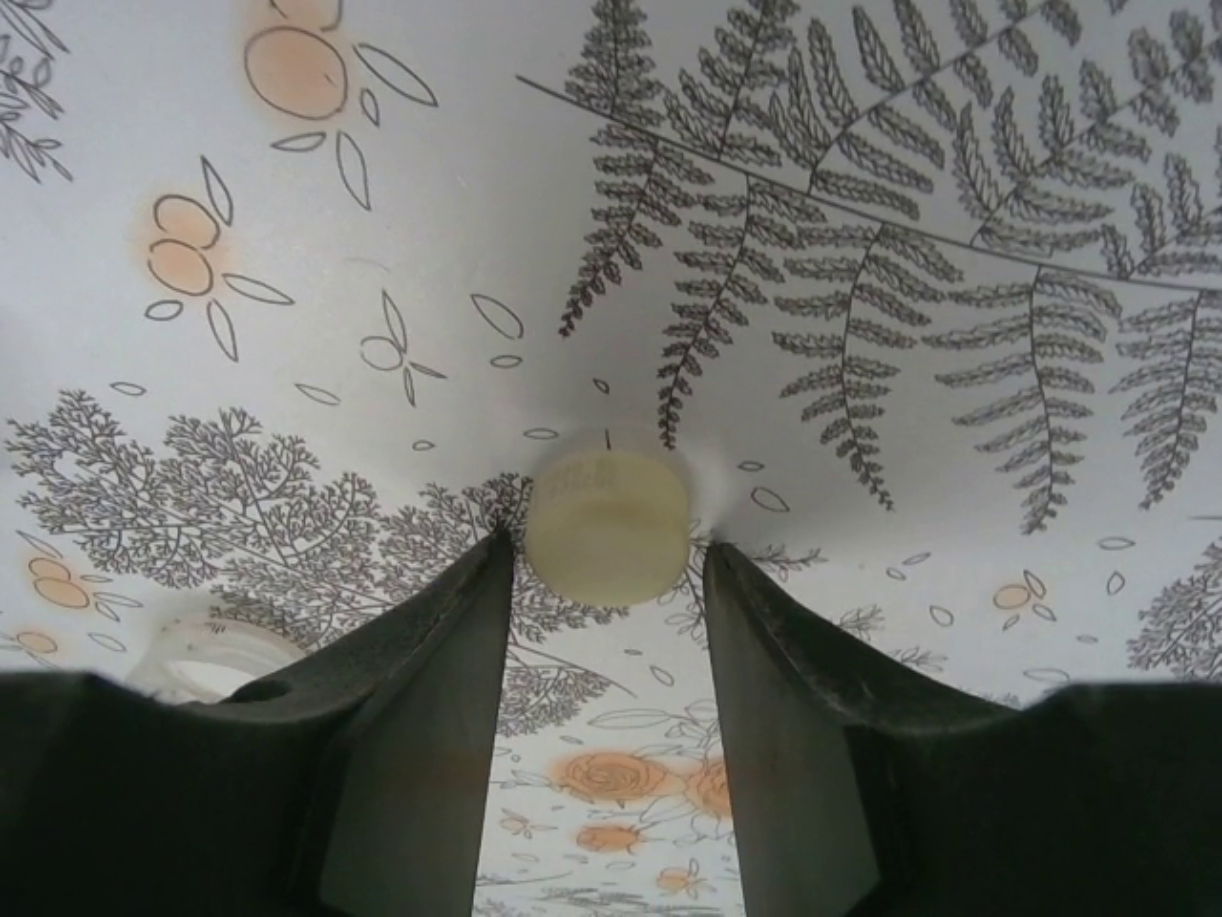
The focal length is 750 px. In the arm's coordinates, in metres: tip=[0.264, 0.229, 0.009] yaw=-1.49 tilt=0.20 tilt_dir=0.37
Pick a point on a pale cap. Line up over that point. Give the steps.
Pale cap: pixel (608, 520)
Going straight down, the gripper lands at: (605, 552)
Offset right in the picture ≈ 0.000 m
Offset up in the picture ≈ 0.017 m
Picture right, in the arm's axes = (cos(yaw), sin(yaw)) = (cos(-1.49), sin(-1.49)) = (0.081, -0.997)
Picture up, in the arm's axes = (-sin(yaw), cos(yaw)) = (0.997, 0.081)
Move = offset right * picture right + offset up * picture up = 0.000 * (0.081, -0.997) + 0.017 * (0.997, 0.081) = (0.017, 0.001) m
New position = tip + move = (0.264, 0.229) + (0.017, 0.001) = (0.281, 0.230) m
Distance to move = sqrt(0.017^2 + 0.001^2) = 0.017 m
Already lined up (within 0.02 m)? 0.017 < 0.02, so yes
